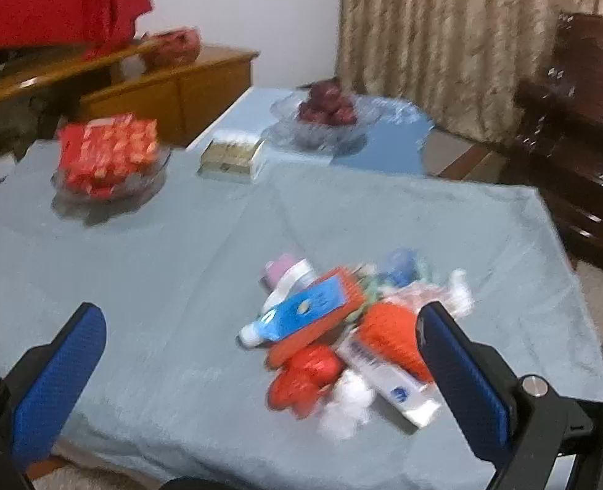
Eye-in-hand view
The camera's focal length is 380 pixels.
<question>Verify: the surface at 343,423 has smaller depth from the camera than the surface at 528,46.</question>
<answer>yes</answer>
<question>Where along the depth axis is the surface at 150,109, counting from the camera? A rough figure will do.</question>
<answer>roughly 124 cm</answer>
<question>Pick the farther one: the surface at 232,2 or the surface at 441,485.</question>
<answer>the surface at 232,2</answer>
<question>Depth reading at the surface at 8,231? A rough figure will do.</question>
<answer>roughly 58 cm</answer>
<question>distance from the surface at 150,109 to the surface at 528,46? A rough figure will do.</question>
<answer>roughly 202 cm</answer>
